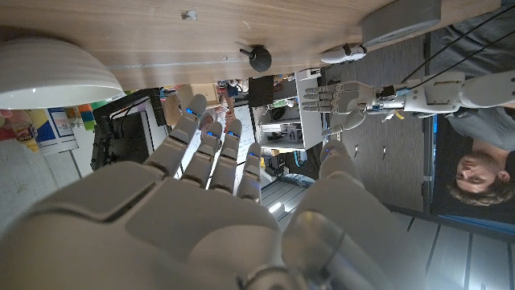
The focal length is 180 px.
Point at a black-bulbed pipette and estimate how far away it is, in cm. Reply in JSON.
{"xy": [259, 59], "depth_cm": 43.0}
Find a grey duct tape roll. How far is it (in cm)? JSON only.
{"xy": [400, 19], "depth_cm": 35.7}
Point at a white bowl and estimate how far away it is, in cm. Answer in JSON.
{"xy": [55, 76], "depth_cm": 20.1}
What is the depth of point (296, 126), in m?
2.542
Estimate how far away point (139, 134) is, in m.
0.793
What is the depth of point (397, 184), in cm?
212.5
